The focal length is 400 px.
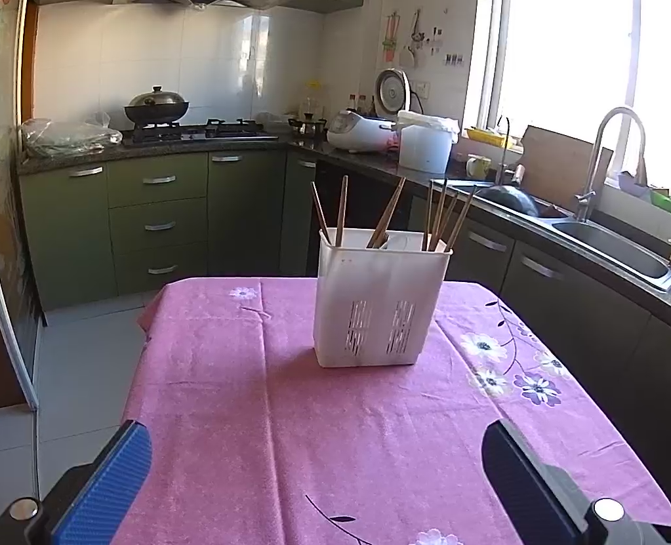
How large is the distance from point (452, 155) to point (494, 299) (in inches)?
42.33

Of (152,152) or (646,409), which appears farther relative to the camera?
(152,152)

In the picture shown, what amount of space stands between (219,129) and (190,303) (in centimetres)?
157.4

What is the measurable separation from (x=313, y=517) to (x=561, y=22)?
188.8 centimetres

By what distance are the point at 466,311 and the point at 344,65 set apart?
200.3 cm

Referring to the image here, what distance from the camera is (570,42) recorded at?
1.27 m

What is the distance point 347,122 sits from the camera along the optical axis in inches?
64.76

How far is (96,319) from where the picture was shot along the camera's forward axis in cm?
168.6

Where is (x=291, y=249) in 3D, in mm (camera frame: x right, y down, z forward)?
(-223, -118, 2052)

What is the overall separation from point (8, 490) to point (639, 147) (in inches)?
83.55

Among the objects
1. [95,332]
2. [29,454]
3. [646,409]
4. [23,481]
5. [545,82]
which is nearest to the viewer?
[646,409]

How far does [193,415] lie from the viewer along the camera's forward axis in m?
0.38

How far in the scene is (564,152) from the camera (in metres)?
1.30

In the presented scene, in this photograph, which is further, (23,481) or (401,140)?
(401,140)

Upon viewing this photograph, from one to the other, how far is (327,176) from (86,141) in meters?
1.08

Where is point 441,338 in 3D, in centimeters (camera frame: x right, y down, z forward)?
(15.3, 9.4, 56.5)

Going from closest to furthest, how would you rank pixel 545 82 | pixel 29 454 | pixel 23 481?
pixel 23 481
pixel 29 454
pixel 545 82

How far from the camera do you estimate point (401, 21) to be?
6.001 feet

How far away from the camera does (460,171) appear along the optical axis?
63.39 inches

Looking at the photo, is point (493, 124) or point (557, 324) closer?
point (557, 324)

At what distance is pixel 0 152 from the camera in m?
1.07

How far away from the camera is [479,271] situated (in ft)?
3.54

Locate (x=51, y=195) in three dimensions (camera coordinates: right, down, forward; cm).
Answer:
(-117.8, -35.9, 137.0)
